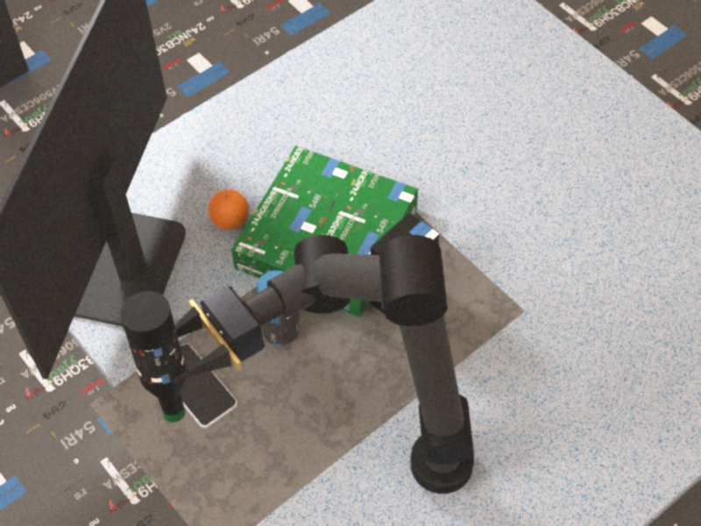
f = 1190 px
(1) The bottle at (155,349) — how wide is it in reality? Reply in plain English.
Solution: Maybe 0.06 m.
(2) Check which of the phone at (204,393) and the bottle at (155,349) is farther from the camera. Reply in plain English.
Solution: The phone, I'd say.
